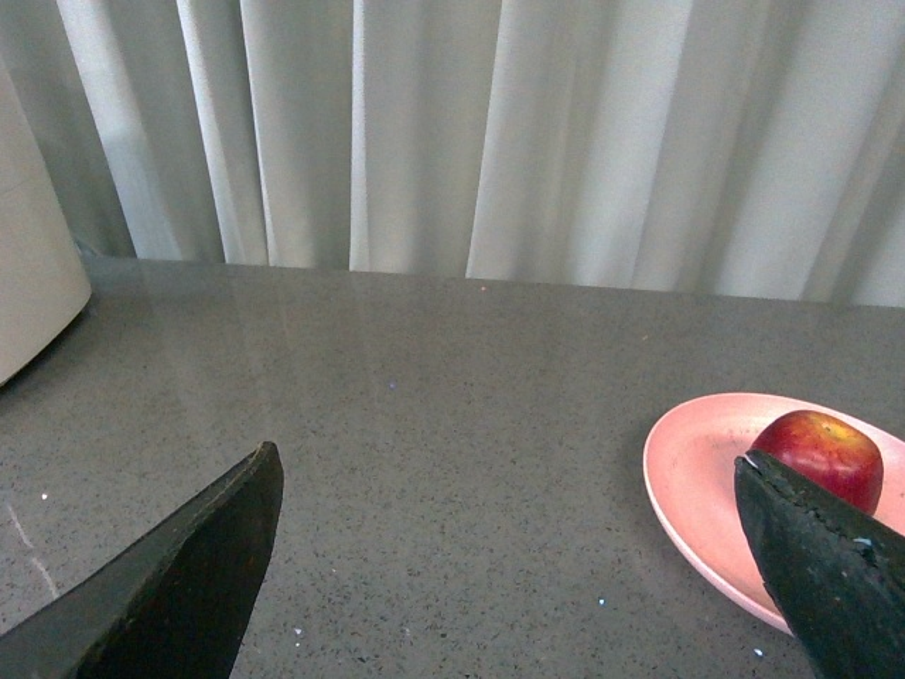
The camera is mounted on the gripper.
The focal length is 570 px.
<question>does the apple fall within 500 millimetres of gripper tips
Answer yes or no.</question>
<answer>Yes.</answer>
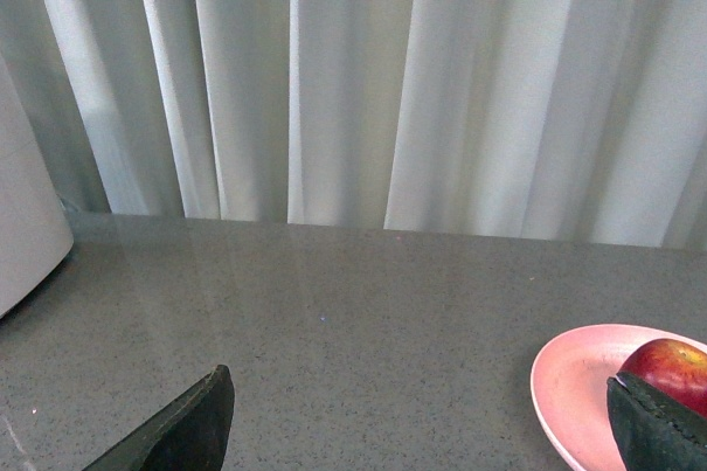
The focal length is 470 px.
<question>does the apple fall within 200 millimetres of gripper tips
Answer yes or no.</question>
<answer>No.</answer>
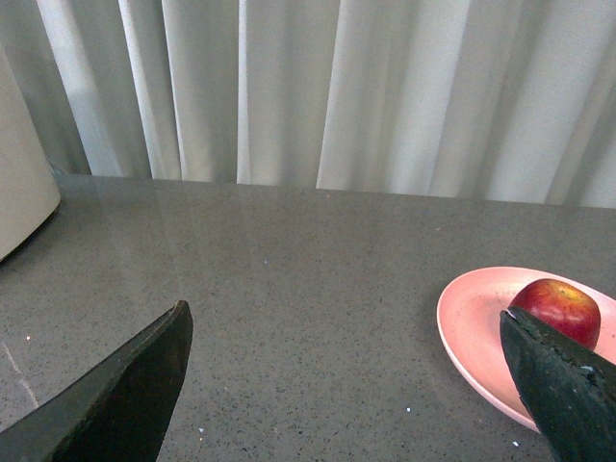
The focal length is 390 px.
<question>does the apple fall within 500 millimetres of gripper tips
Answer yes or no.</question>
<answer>Yes.</answer>
